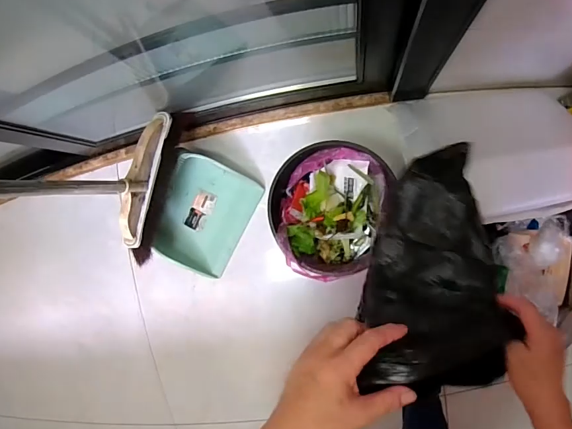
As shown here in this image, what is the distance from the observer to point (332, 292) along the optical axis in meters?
1.03

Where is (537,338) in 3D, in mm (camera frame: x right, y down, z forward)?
(235, 115, 317)

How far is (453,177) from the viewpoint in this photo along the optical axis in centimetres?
46.1

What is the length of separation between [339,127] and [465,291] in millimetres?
615

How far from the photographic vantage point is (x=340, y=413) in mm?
286

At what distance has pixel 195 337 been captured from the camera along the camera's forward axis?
105.0cm

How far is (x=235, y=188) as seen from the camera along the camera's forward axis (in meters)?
1.02

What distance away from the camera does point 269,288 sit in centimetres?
102.7

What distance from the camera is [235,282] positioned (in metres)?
1.03

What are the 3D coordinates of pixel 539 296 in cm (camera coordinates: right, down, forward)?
(50.4, 16.0, 69.1)

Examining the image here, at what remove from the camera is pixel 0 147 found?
2.749 ft

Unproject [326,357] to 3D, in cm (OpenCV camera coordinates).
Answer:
(3.1, 11.6, 31.8)

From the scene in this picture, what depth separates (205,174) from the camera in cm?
103.9
